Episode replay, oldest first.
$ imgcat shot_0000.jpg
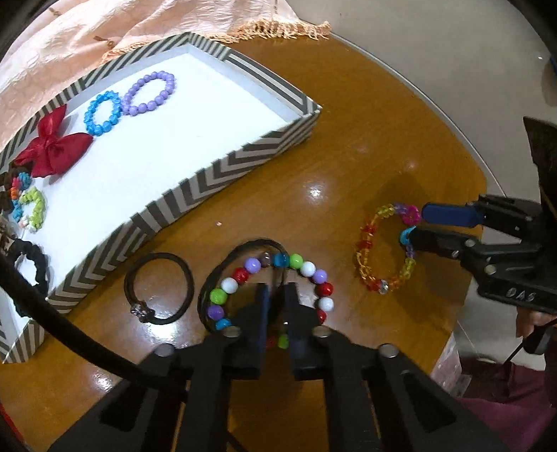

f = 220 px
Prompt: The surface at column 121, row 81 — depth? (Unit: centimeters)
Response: About 16.9 centimetres.

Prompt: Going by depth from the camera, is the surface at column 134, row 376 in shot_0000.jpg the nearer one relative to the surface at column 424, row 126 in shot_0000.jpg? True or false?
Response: True.

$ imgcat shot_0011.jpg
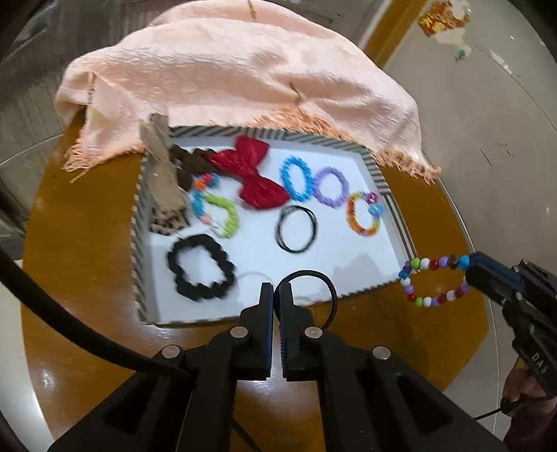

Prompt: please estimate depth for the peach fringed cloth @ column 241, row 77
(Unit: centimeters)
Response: About 28.1 centimetres.

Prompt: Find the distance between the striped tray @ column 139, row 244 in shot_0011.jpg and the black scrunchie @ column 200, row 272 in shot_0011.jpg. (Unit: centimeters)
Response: About 6.6 centimetres.

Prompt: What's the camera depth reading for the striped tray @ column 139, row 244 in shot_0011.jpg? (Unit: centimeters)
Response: About 17.0 centimetres.

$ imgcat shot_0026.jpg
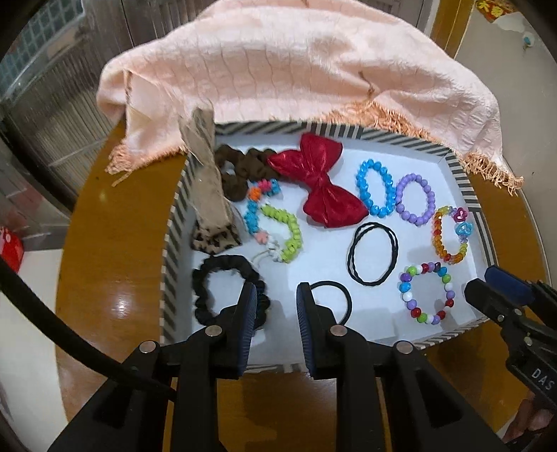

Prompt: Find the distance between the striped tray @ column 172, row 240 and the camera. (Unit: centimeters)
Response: About 15.6 centimetres.

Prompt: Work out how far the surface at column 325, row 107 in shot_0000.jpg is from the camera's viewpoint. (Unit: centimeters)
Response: About 20.6 centimetres.

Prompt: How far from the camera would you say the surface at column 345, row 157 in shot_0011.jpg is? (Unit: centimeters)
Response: About 35.6 centimetres.

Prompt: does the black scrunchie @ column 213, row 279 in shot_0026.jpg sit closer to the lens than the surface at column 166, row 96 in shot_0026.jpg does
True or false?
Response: True.

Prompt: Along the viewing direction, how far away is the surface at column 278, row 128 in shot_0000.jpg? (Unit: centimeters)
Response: About 12.7 centimetres.

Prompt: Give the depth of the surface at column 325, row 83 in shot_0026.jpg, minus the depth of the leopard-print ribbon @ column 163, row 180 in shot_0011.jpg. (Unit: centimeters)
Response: 7.5 centimetres.

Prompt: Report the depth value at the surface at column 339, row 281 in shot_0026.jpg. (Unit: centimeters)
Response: About 17.8 centimetres.

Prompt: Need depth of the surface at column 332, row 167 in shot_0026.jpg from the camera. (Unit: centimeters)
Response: About 21.6 centimetres.

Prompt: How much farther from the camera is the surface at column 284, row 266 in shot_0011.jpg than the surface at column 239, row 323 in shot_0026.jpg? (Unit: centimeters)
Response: 14.8 centimetres.

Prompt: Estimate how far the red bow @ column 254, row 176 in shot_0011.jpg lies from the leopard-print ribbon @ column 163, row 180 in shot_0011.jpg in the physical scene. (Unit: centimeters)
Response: About 10.5 centimetres.

